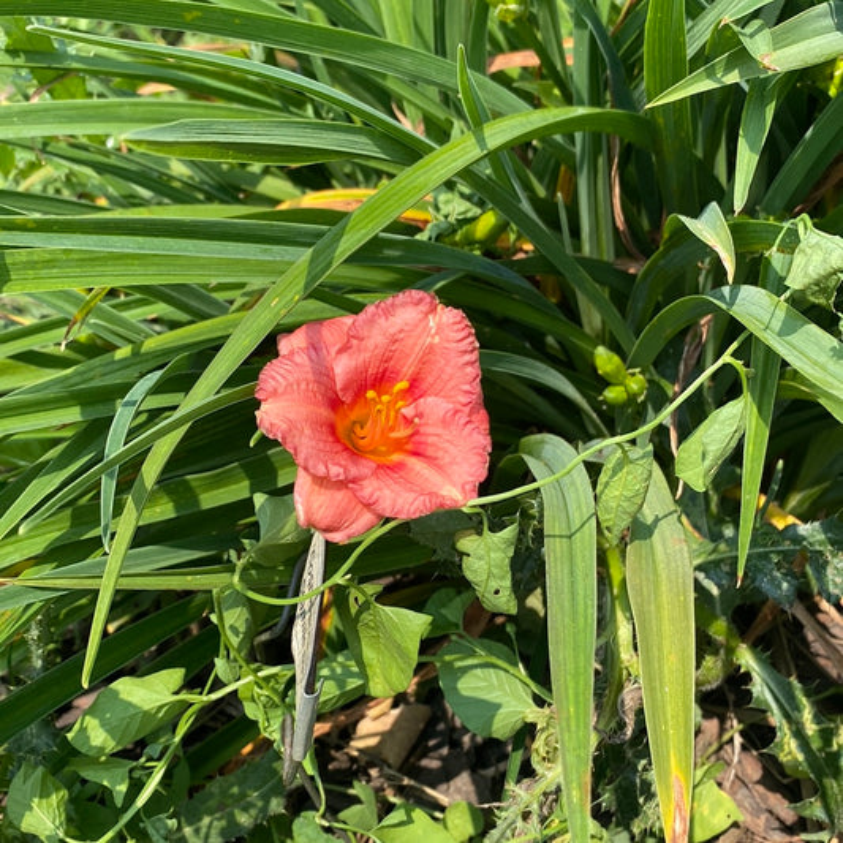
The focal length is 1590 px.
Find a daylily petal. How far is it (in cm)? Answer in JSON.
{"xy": [410, 351], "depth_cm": 66.0}
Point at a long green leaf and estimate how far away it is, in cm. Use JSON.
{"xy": [323, 266], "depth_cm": 66.5}
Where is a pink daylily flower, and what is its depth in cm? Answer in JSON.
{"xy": [378, 413], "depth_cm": 67.2}
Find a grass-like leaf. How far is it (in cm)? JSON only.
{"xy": [665, 647], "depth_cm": 66.9}
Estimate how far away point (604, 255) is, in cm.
84.1
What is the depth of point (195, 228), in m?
0.690
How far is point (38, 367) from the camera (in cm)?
81.7
